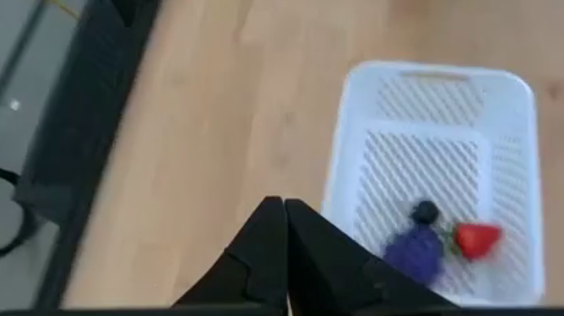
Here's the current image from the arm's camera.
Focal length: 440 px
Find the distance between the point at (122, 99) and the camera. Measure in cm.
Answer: 52.2
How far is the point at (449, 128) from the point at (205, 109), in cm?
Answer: 26.3
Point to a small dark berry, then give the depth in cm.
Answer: (424, 212), 40.0 centimetres
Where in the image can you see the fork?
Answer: Not in frame.
